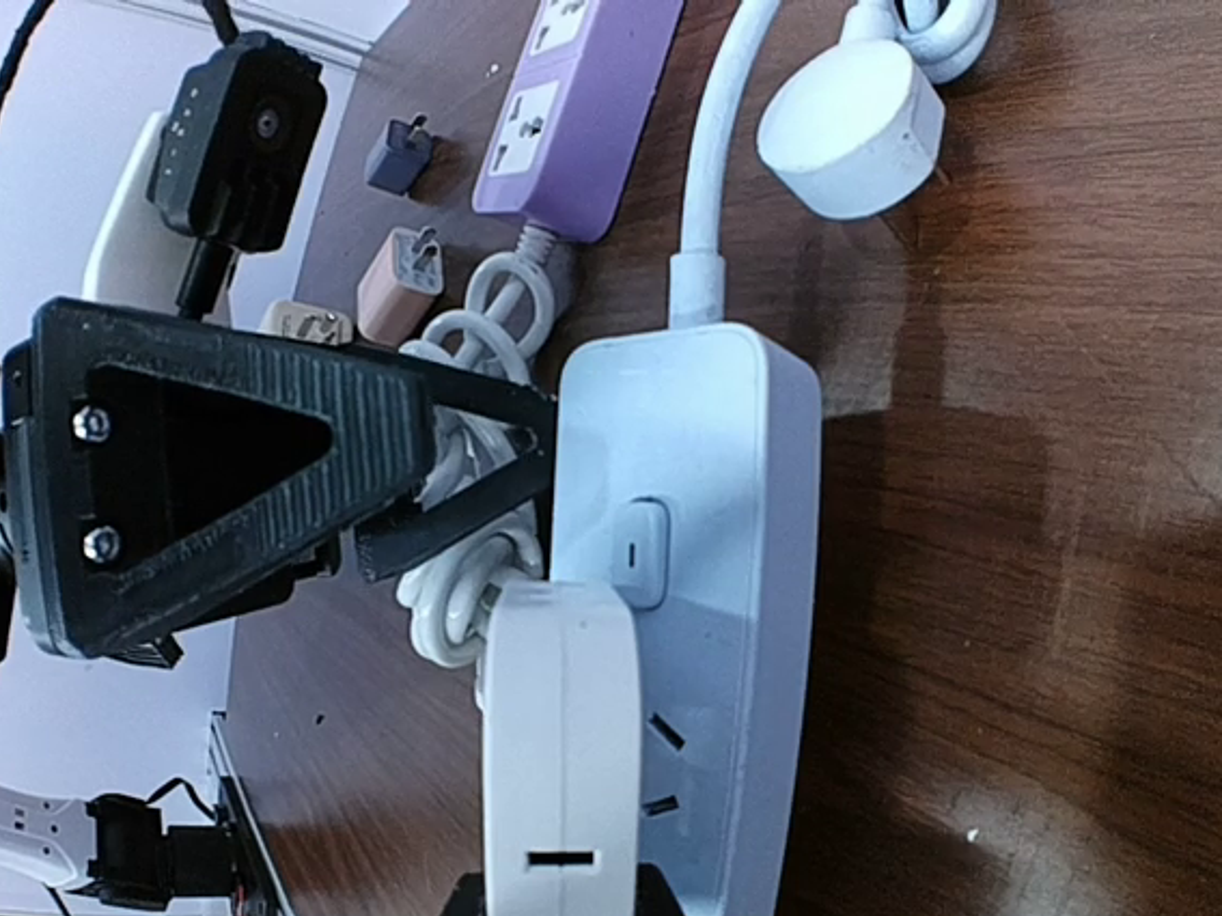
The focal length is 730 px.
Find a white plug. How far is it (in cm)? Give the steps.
Pixel: (565, 779)
Endpoints: (483, 808), (639, 808)
Size in pixels = 639 − 483 = 156 px
Physical size ≈ 1.7 cm
Depth = focal length × physical size ÷ size in pixels = 730 × 1.7 ÷ 156 = 8.0 cm
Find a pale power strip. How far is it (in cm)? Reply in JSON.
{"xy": [705, 496], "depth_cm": 11.2}
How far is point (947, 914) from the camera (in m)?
0.107
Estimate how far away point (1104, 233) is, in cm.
9.8
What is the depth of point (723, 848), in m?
0.104
